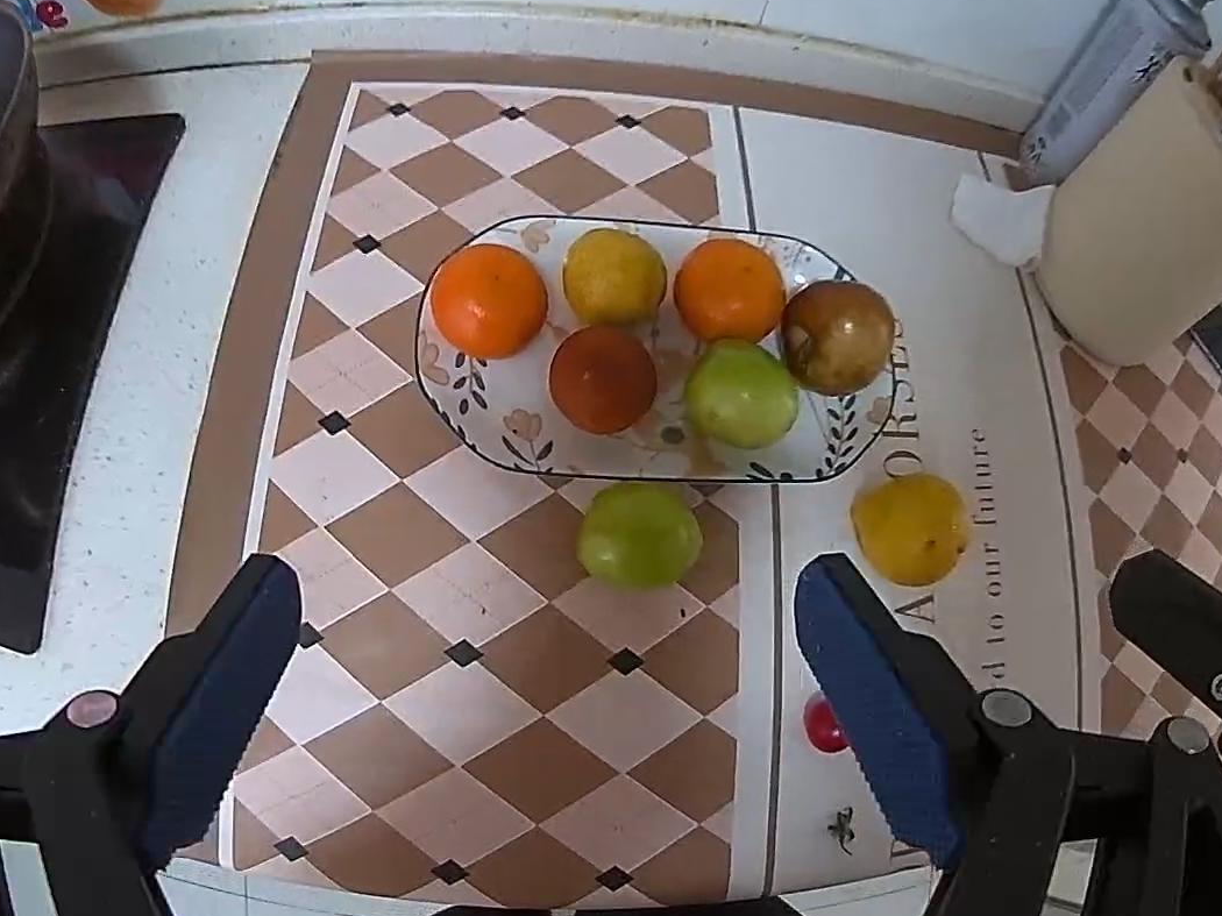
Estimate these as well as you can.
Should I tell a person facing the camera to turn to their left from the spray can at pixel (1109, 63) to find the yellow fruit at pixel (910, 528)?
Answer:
no
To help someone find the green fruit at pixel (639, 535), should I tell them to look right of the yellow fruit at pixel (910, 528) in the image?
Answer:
no
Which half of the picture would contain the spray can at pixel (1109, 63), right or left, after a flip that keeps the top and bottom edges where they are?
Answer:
left
